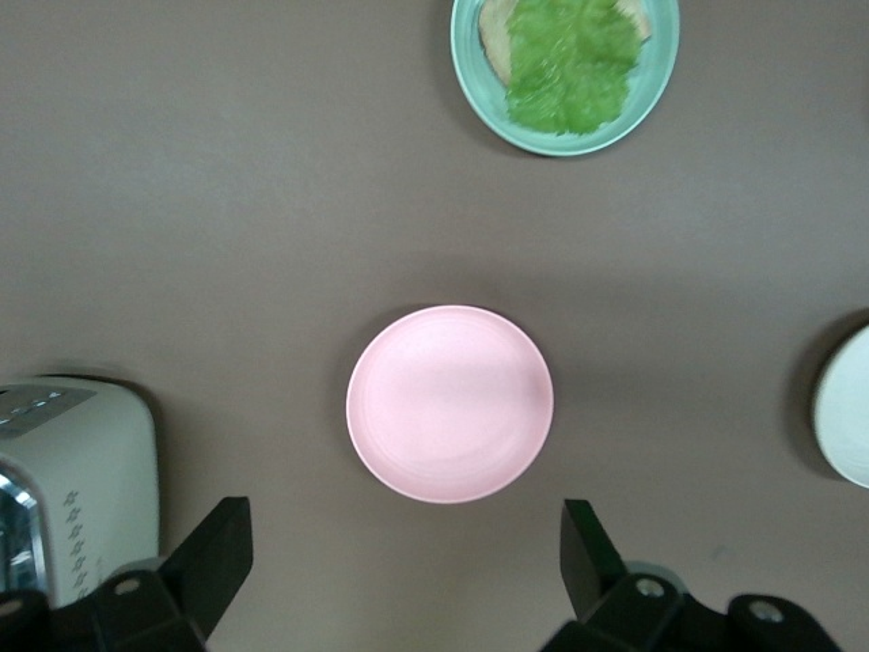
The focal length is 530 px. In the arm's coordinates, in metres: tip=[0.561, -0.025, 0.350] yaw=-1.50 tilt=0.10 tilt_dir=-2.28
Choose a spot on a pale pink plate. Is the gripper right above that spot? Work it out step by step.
Pale pink plate: pixel (451, 401)
Going straight down, the gripper lands at: (402, 340)
Gap right in the image ≈ 0.047 m
Gap up in the image ≈ -0.064 m
Image right, in the arm's axes = (cos(yaw), sin(yaw)) = (cos(-1.50), sin(-1.50)) = (0.071, -0.997)
Image up, in the arm's axes = (-sin(yaw), cos(yaw)) = (0.997, 0.071)
Move = gap right * image right + gap up * image up = 0.047 * (0.071, -0.997) + (-0.064) * (0.997, 0.071) = (-0.060, -0.051) m
Goal = tip + move = (0.561, -0.025) + (-0.060, -0.051) = (0.501, -0.076) m
Length of the move = sqrt((-0.060)^2 + (-0.051)^2) = 0.079 m
Lined up (within 0.02 m)? 0.079 >= 0.02, so no
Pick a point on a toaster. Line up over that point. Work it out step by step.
Toaster: pixel (79, 503)
Going straight down, the gripper lands at: (402, 340)
Gap right in the image ≈ -0.238 m
Gap up in the image ≈ -0.091 m
Image right, in the arm's axes = (cos(yaw), sin(yaw)) = (cos(-1.50), sin(-1.50)) = (0.071, -0.997)
Image up, in the arm's axes = (-sin(yaw), cos(yaw)) = (0.997, 0.071)
Move = gap right * image right + gap up * image up = -0.238 * (0.071, -0.997) + (-0.091) * (0.997, 0.071) = (-0.108, 0.231) m
Goal = tip + move = (0.561, -0.025) + (-0.108, 0.231) = (0.453, 0.206) m
Length of the move = sqrt((-0.108)^2 + 0.231^2) = 0.255 m
Lined up before moving (within 0.02 m)? 0.255 >= 0.02, so no
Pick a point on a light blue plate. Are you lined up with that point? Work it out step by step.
Light blue plate: pixel (484, 88)
Going straight down, the gripper lands at: (402, 340)
Gap right in the image ≈ 0.078 m
Gap up in the image ≈ 0.223 m
Image right, in the arm's axes = (cos(yaw), sin(yaw)) = (cos(-1.50), sin(-1.50)) = (0.071, -0.997)
Image up, in the arm's axes = (-sin(yaw), cos(yaw)) = (0.997, 0.071)
Move = gap right * image right + gap up * image up = 0.078 * (0.071, -0.997) + 0.223 * (0.997, 0.071) = (0.228, -0.062) m
Goal = tip + move = (0.561, -0.025) + (0.228, -0.062) = (0.789, -0.087) m
Length of the move = sqrt(0.228^2 + (-0.062)^2) = 0.236 m
Lined up (within 0.02 m)? 0.236 >= 0.02, so no
